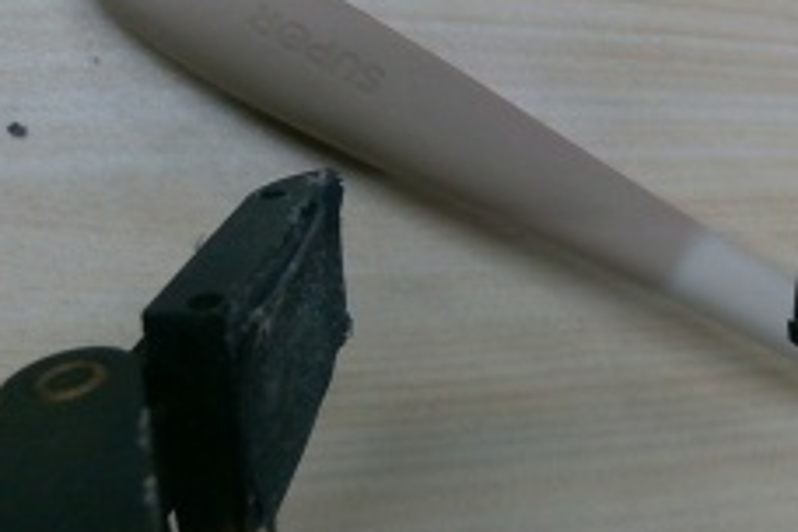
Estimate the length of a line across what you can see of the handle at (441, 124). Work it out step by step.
Physical span ≈ 2.2 cm
Edge pixels: (410, 182), (467, 78)
Span in the image = √((467 - 410)² + (182 - 78)²) = 119 px
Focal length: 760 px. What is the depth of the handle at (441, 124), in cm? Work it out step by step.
Distance = focal length × physical span / span in the image = 760 × 2.2 / 119 = 14.1 cm
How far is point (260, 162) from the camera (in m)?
0.141
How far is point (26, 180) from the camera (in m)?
0.129
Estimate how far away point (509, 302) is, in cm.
15.1
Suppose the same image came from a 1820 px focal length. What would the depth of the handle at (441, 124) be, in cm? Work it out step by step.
Distance = focal length × physical span / span in the image = 1820 × 2.2 / 119 = 33.6 cm
